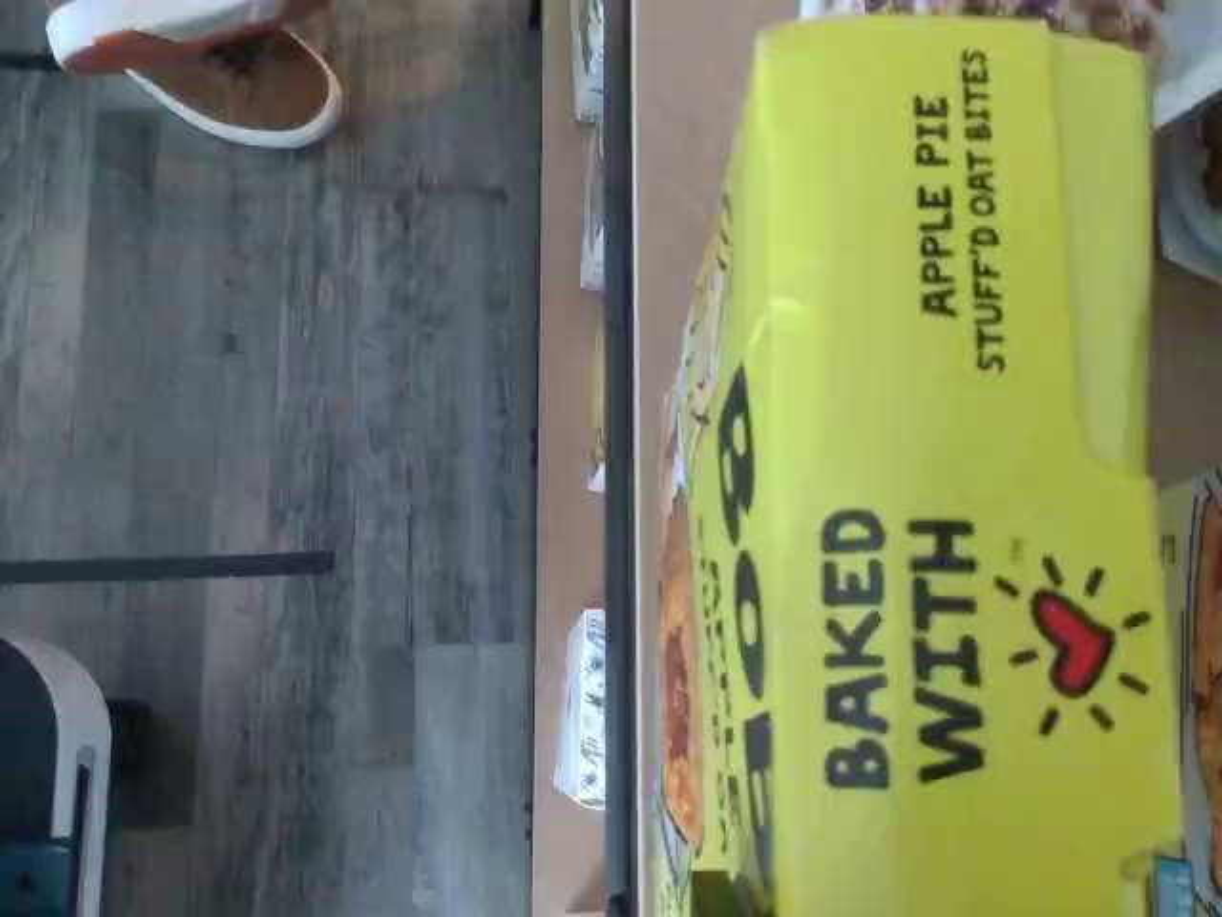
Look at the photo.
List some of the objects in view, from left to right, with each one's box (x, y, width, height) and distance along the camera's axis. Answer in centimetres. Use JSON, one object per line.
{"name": "brown slip-on shoe", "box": [128, 29, 214, 120], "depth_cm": 103.1}
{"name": "snack package", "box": [554, 609, 51, 201], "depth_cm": 74.2}
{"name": "snack package", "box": [569, 0, 36, 122], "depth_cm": 100.1}
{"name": "snack package", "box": [580, 126, 25, 166], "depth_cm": 92.7}
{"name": "snack package", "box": [588, 327, 17, 166], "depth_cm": 94.5}

